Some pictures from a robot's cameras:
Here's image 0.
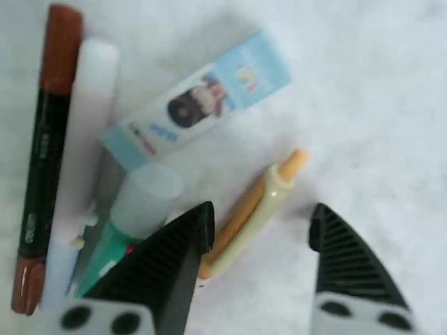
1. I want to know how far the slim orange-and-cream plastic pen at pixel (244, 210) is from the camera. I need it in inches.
5.3
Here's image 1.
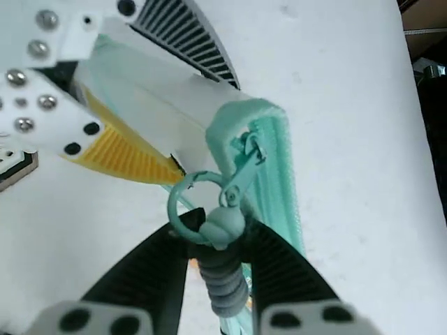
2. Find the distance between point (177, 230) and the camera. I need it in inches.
4.5
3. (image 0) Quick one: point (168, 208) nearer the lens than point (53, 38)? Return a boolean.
false
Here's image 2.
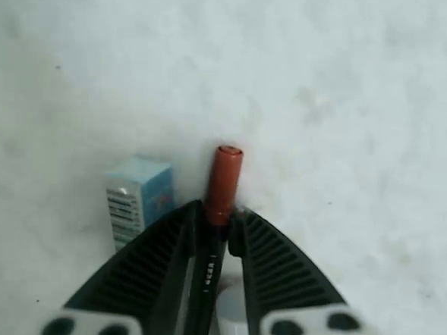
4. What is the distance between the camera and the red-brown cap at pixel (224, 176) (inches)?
5.3
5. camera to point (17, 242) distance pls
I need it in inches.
6.3
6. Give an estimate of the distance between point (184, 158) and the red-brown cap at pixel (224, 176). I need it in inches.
0.8
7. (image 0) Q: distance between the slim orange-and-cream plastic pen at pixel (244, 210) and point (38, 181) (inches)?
3.3
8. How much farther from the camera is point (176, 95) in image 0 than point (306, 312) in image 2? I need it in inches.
1.3
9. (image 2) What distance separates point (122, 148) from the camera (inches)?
5.5
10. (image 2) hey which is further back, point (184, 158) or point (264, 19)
point (184, 158)
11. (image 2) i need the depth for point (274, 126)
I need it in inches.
5.2
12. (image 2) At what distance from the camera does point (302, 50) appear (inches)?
4.8
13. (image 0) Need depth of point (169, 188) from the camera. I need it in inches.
4.9
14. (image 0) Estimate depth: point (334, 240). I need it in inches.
4.1
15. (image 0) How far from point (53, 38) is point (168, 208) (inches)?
2.8
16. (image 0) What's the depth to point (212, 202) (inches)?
5.4
